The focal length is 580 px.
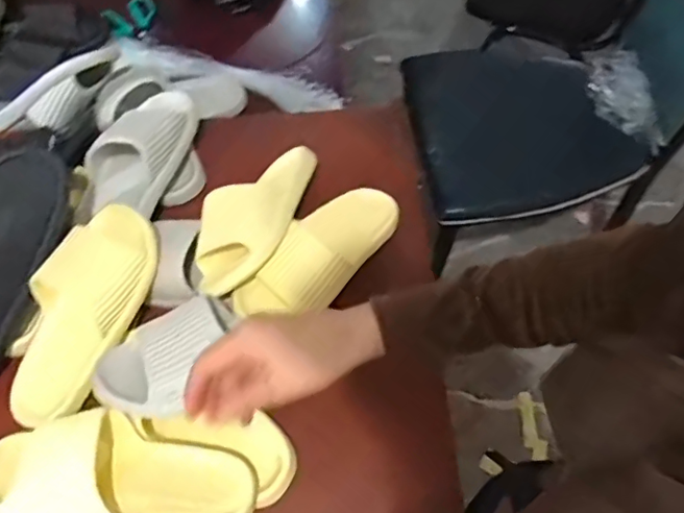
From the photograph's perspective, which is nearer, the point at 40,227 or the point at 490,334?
the point at 490,334

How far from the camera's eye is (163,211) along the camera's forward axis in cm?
75.8

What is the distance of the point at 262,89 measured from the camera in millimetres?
971

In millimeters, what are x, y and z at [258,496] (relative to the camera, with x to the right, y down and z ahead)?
(-83, 236, 569)

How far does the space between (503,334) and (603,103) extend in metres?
1.12

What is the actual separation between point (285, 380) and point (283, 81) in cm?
67.4

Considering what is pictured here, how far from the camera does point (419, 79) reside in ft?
5.41

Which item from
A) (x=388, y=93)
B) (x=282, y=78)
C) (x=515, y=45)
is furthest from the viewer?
(x=388, y=93)

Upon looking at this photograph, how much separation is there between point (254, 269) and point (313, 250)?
2.60 inches

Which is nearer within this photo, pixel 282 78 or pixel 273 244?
pixel 273 244

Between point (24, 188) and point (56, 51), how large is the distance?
517mm

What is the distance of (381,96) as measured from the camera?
2.04 m

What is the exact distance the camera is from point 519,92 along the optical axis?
4.782 ft

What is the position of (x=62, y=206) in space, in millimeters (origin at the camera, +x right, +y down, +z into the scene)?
(-313, -55, 638)

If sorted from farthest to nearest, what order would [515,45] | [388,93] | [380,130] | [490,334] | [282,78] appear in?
[388,93] → [515,45] → [282,78] → [380,130] → [490,334]

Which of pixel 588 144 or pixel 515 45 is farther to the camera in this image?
pixel 515 45

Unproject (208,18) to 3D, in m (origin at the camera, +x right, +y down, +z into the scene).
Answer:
(-0.280, -0.498, 1.203)

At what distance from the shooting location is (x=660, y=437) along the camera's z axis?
0.861 feet

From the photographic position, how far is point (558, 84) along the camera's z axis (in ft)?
4.51

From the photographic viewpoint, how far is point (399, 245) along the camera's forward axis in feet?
2.35

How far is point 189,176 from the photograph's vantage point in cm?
76.9

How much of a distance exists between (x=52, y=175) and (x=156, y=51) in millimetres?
496

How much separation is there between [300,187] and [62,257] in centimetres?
27.6
